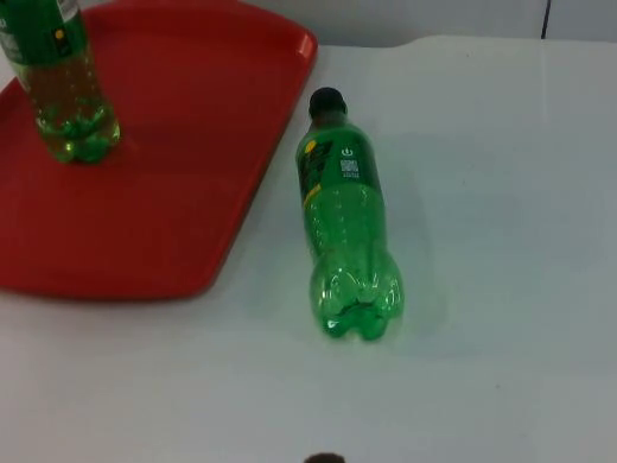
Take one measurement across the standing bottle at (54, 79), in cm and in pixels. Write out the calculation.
True span ≈ 5.5 cm
Edges: (23, 90), (94, 66)
Span in pixels = √((94 - 23)² + (90 - 66)²) = 75 px
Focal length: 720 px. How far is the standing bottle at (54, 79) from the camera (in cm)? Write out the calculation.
Distance = focal length · true span / span in pixels = 720 · 5.5 / 75 = 52.8 cm
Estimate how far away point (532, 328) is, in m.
0.493
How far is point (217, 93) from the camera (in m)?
0.668
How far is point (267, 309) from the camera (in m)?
0.506
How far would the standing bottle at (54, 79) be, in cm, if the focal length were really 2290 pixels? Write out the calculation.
Distance = focal length · true span / span in pixels = 2290 · 5.5 / 75 = 167.9 cm
